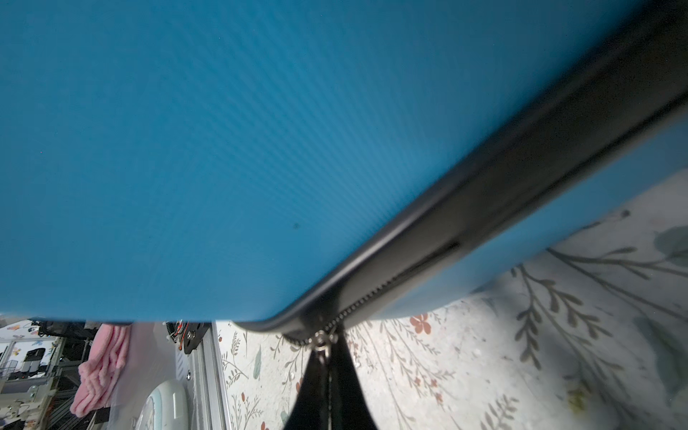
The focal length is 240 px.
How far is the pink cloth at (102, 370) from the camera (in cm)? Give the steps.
Physical size ≈ 8.7 cm
Edges: (82, 363), (118, 377)
Size in the image = √((118 - 82)² + (377 - 363)²) = 39 px
Distance from the camera = focal length × physical size / size in the image = 240 × 8.7 / 39 = 53.5 cm
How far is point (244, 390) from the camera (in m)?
0.258
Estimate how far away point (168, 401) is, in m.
0.311
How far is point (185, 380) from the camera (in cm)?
35.6
